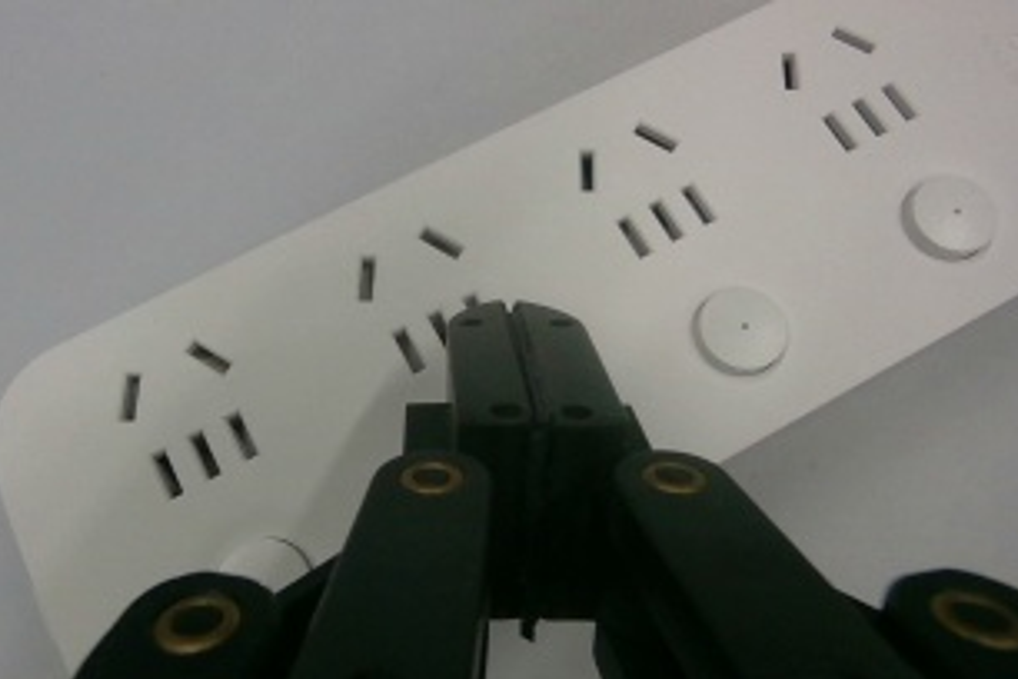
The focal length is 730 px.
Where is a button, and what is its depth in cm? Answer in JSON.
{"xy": [740, 324], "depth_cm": 11.5}
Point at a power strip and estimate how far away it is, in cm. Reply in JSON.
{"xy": [803, 191], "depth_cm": 12.2}
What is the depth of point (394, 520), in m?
0.069
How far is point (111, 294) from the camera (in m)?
0.153
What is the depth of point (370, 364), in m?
0.116
